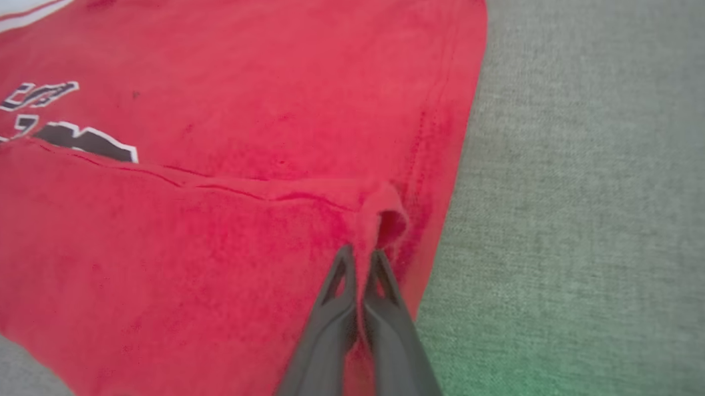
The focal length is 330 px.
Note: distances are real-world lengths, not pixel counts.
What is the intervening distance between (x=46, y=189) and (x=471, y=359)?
191 millimetres

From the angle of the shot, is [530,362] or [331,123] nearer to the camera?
[530,362]

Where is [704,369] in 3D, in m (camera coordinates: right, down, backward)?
(0.100, 0.049, -0.084)

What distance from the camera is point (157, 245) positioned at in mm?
129

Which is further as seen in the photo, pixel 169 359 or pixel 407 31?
pixel 407 31

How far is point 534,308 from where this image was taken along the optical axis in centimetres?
10.0

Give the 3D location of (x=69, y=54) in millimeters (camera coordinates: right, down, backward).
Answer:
(-179, -91, -211)

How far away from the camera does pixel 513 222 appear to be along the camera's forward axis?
11.2 centimetres

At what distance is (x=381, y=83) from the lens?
0.485ft

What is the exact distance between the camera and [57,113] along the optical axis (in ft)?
0.593

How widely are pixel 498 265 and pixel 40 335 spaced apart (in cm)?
17.8

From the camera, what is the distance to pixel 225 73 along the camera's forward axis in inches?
6.70

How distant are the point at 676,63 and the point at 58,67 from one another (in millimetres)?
325

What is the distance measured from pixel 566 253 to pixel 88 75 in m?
0.254

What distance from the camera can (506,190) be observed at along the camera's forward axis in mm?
118

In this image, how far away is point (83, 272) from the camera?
13.0 cm

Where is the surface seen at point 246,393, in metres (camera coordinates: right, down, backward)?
(-0.034, 0.062, -0.099)

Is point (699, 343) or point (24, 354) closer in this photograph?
point (699, 343)

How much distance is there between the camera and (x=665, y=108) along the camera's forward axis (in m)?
0.122

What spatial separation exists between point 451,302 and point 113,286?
0.417ft

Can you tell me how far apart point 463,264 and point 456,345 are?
2.6 centimetres
